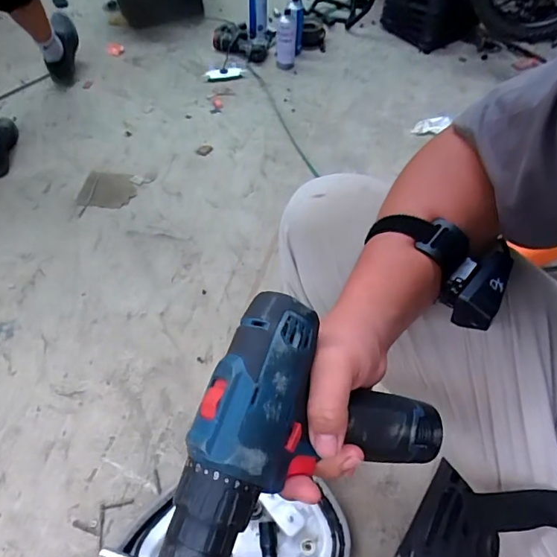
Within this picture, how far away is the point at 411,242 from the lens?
0.379m

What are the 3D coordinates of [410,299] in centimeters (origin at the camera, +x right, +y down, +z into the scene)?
(10.5, 1.7, 36.2)

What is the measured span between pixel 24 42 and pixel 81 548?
4.975 feet

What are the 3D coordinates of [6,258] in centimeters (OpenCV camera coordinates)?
(-63.7, -4.6, 100.3)

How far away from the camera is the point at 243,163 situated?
3.972ft

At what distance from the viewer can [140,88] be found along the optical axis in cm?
127.0

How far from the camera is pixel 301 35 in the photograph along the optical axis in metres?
1.406

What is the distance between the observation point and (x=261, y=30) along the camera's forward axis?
55.46 inches

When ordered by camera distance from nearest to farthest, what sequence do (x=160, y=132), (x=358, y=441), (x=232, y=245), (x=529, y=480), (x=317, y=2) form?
(x=358, y=441), (x=529, y=480), (x=232, y=245), (x=160, y=132), (x=317, y=2)

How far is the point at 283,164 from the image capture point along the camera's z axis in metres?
1.227

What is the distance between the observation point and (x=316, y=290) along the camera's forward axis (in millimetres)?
481

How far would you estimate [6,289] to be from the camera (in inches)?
37.89

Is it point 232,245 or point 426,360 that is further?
point 232,245

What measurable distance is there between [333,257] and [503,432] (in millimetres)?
219

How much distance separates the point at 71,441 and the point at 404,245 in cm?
72.0

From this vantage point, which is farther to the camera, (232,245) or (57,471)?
(232,245)

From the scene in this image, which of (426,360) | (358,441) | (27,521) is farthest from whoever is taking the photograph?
(27,521)

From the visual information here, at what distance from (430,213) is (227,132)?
985 mm

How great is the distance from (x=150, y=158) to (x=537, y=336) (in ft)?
3.413

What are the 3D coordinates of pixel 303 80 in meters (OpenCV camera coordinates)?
(0.073, -0.608, 1.405)

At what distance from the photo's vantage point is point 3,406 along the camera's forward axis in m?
0.818

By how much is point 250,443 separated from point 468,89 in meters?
1.568

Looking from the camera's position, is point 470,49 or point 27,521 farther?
point 470,49
